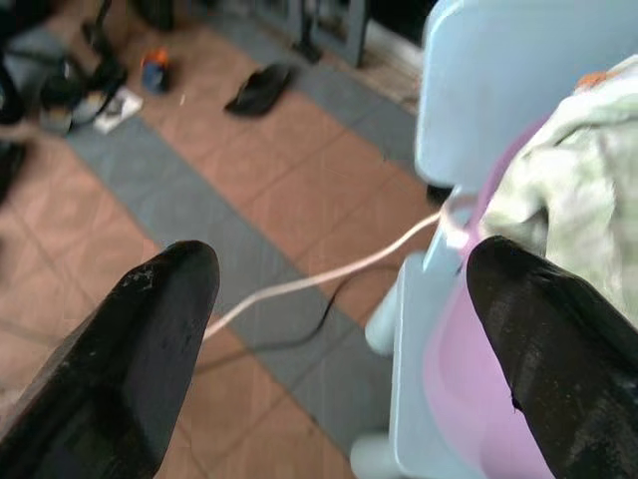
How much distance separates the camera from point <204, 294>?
Looks like 3.8 in.

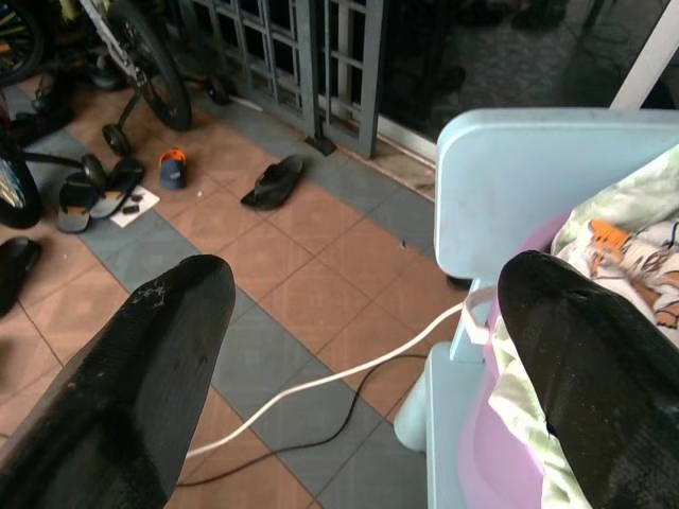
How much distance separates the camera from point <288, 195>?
Looks like 46.8 in.

